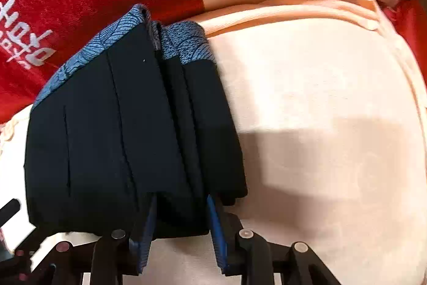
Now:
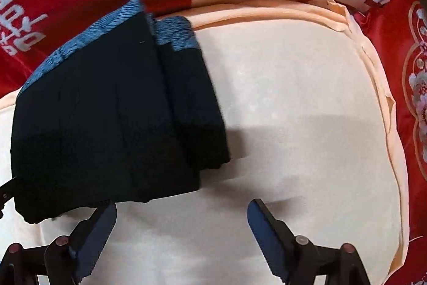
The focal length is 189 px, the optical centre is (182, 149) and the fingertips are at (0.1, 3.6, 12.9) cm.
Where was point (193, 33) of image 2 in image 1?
[205, 40]
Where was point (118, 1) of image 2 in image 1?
[119, 11]
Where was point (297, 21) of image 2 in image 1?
[325, 20]
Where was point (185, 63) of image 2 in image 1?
[194, 78]
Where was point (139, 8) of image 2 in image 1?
[139, 18]
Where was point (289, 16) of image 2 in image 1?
[315, 14]
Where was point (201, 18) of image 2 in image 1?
[216, 22]
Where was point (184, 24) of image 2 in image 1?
[192, 30]
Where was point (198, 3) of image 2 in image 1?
[212, 5]
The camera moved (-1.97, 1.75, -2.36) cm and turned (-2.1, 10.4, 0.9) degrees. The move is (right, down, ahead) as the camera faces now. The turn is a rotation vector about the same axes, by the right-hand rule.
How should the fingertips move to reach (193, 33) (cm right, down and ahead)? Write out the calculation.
Match in image 1: (205, 40)
Lens distortion: noticeable, but triangulation still works here
Without the rotation = (205, 40) rotated by (2.1, -10.4, -0.9) degrees = (169, 31)
Disparity in x = 169 - 193 = -24 px
Pixels from centre = 169 - 182 = -13 px
Depth = (focal length × move right - pixels from centre × move ahead) / disparity = (189 × (-1.97) - (-13) × (-2.36)) / (-24) = (-372.33 - 30.68) / (-24) = -403.01 / (-24) = 16.8 cm
Right of the camera ≈ 1.2 cm
Down from the camera ≈ -12.0 cm
Offset = (right, down, depth) - fingertips = (1.2, -12.0, 16.8) - (0.1, 3.6, 12.9) = (1.1, -15.6, 3.9) cm
Would closing now pinch that exact spot? no
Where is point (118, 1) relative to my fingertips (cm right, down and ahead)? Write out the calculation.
Match in image 1: (119, 11)
Lens distortion: too large to triangulate
Estimated depth ≈ 16.1 cm
Right of the camera ≈ -7.5 cm
Down from the camera ≈ -17.3 cm
Offset = (right, down, depth) - fingertips = (-7.5, -17.3, 16.1) - (0.1, 3.6, 12.9) = (-7.6, -20.9, 3.2) cm
Would closing now pinch that exact spot? no
